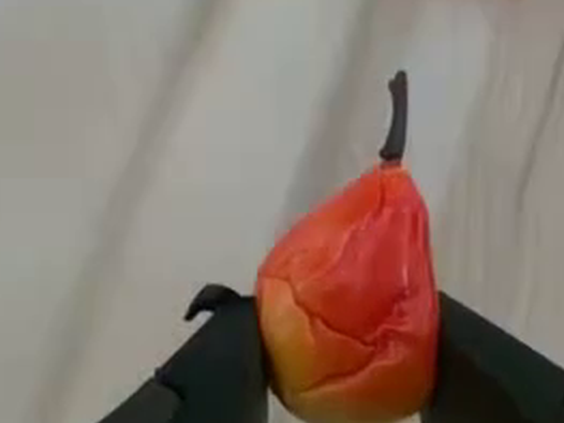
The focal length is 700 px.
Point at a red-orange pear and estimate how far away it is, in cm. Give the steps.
Location: (350, 310)
Endpoints: (262, 267), (428, 244)
Apparent span = sqrt((428 - 262)^2 + (267 - 244)^2) = 168 px
Actual span ≈ 2.3 cm
Distance from the camera = focal length * actual span / apparent span = 700 * 2.3 / 168 = 9.6 cm
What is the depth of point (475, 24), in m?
0.23
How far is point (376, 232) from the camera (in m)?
0.10
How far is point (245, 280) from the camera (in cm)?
20.1
